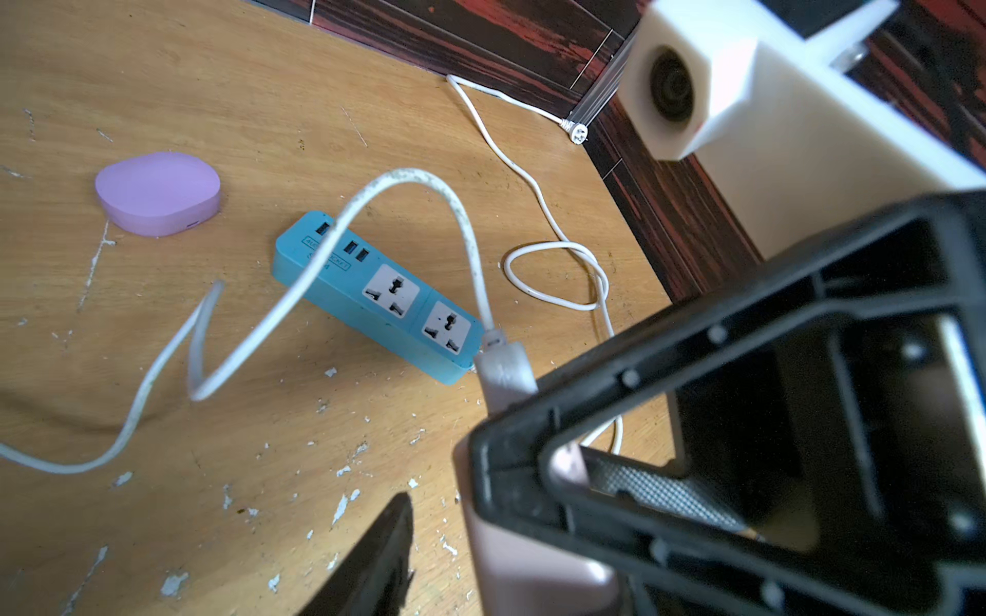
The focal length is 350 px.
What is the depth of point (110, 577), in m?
0.151
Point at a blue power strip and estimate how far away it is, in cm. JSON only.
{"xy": [364, 289], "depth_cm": 24.8}
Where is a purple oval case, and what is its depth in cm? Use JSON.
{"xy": [159, 191], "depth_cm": 21.0}
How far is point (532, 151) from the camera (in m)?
0.565
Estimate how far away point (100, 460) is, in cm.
16.3
